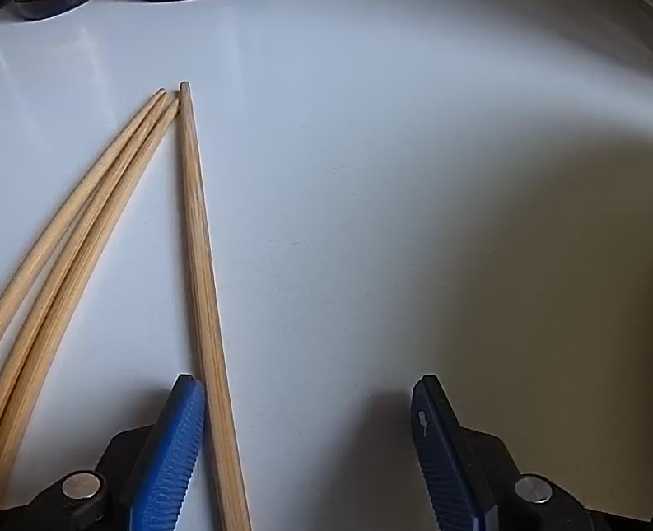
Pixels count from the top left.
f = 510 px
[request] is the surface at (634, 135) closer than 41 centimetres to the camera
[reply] Yes.
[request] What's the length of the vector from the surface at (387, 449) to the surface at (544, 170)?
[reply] 12.6 centimetres.
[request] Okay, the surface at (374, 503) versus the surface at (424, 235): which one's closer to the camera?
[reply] The surface at (374, 503).
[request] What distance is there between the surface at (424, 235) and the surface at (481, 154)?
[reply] 5.1 centimetres.
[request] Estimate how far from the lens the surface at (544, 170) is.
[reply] 18.4 centimetres.
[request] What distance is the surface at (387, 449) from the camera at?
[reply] 12.1 centimetres.
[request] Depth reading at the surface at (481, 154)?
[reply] 18.8 centimetres.
